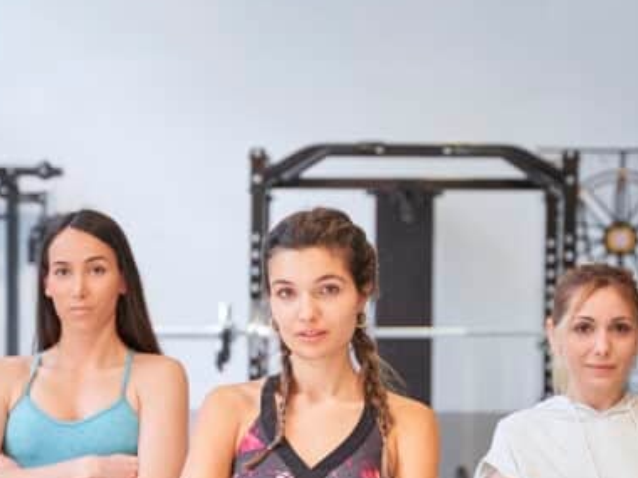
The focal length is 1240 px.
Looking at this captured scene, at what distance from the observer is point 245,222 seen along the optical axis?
5.90 meters

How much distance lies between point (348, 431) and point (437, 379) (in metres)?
3.88

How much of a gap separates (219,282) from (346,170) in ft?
2.65

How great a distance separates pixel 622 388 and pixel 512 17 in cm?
379

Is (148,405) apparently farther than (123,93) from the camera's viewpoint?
No

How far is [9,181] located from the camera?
211 inches

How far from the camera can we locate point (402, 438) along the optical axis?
6.71 ft

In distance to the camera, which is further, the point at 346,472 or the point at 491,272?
the point at 491,272

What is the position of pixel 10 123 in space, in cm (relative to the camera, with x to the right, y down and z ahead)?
(-146, -55, 593)

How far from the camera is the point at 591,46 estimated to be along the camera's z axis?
589 cm

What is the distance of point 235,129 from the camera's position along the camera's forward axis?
5931 millimetres

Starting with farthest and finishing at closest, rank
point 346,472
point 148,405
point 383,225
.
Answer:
point 383,225
point 148,405
point 346,472

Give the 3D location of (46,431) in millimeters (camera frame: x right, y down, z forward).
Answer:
(-538, 380, 2432)

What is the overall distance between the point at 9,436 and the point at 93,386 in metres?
0.19

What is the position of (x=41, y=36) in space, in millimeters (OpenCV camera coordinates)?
(-1318, -962, 5954)

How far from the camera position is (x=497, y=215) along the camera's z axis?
5.89 metres

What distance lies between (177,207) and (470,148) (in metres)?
1.66

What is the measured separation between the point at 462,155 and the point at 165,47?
1768 mm

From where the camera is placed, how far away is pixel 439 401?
5891 mm

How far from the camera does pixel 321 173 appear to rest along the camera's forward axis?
19.1ft

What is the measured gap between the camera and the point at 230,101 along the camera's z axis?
5934 mm

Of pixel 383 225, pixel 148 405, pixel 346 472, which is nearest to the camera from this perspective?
pixel 346 472

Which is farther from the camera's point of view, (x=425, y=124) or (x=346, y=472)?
(x=425, y=124)
